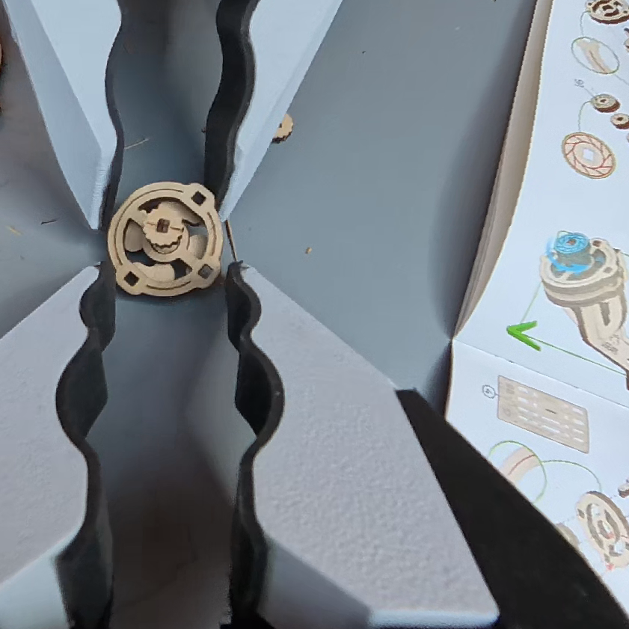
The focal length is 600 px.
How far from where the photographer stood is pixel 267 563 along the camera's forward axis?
71 millimetres

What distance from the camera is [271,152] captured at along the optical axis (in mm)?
174

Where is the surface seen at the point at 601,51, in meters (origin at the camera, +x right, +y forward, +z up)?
(0.082, 0.207, 0.079)

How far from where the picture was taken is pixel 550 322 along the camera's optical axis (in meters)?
0.171

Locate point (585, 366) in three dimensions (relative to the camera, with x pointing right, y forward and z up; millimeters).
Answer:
(66, 175, -14)

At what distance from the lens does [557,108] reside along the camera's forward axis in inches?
7.40

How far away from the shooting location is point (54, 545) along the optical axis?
0.212 feet

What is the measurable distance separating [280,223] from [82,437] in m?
0.090

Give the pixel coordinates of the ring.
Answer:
(166,240)

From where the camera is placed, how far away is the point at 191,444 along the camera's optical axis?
143 millimetres

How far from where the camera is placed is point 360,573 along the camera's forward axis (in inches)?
2.76

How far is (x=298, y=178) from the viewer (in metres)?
0.174
